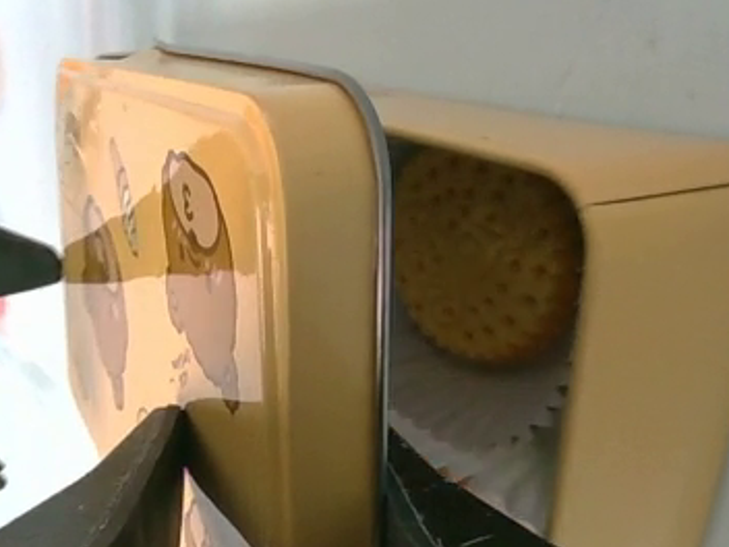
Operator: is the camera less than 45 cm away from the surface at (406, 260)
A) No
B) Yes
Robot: B)
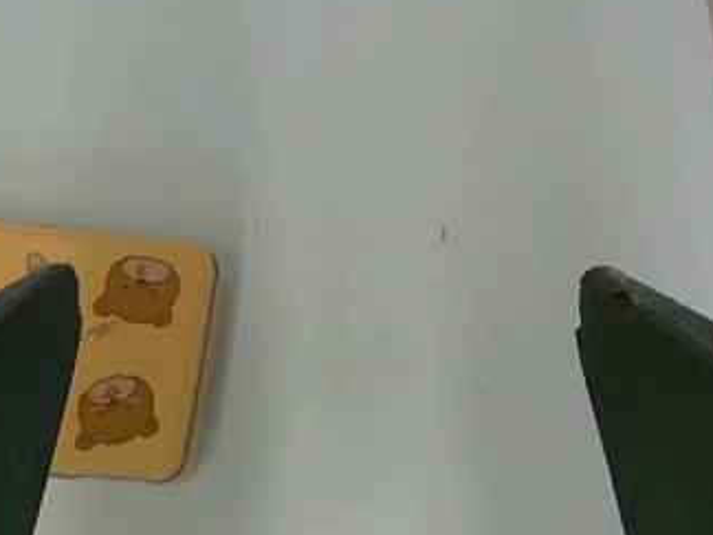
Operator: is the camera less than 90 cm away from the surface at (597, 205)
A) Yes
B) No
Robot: A)
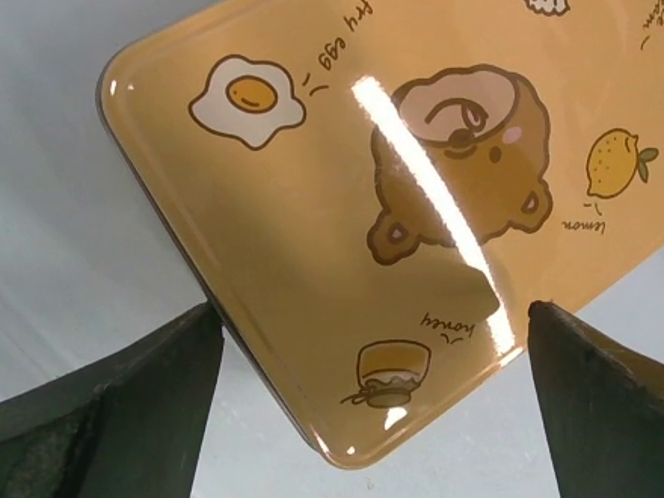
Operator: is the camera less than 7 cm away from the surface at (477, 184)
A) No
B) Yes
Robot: A)
